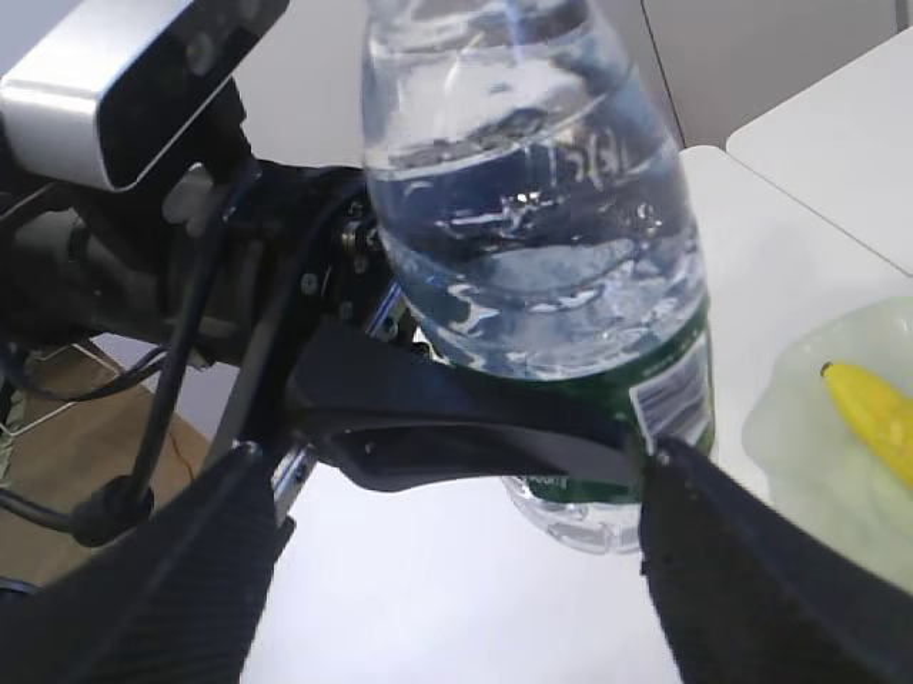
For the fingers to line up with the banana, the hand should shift 25.2 cm right.
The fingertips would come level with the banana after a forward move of 24.6 cm.
